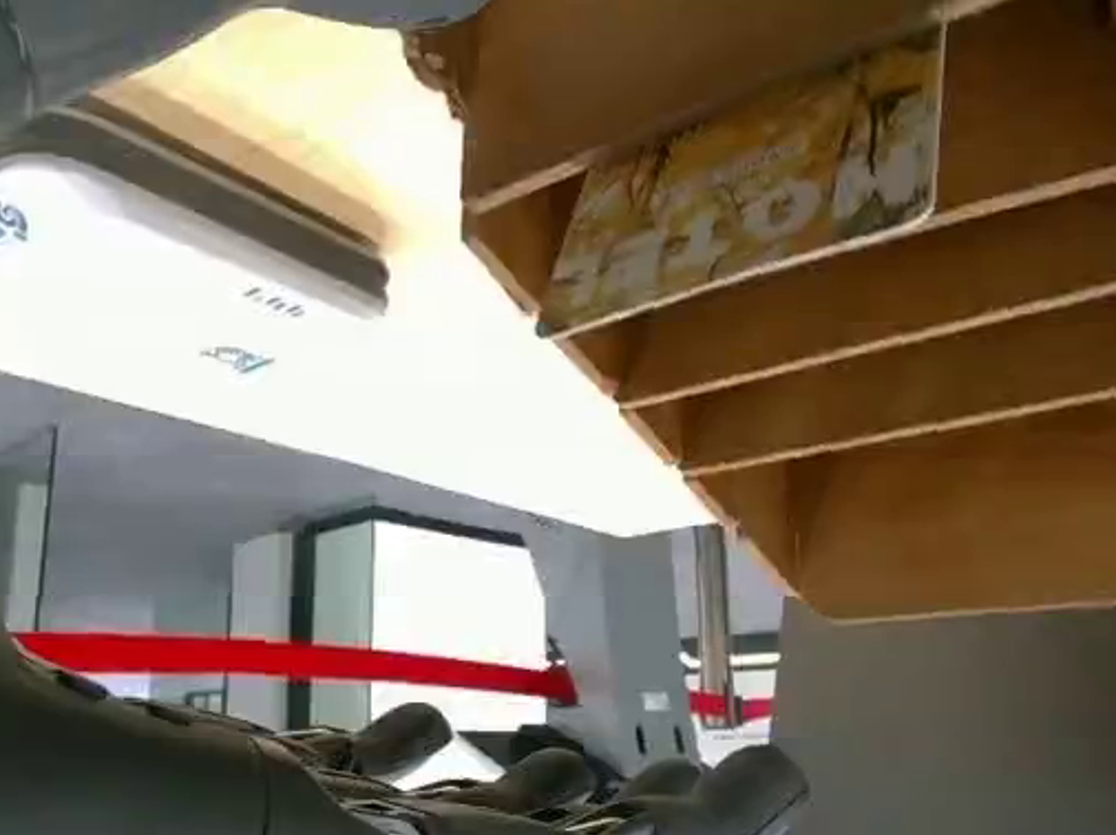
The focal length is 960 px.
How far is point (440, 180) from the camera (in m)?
0.297
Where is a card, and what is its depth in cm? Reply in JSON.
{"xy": [756, 177], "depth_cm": 12.4}
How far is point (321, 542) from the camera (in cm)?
403.6
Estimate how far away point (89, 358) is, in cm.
41.5
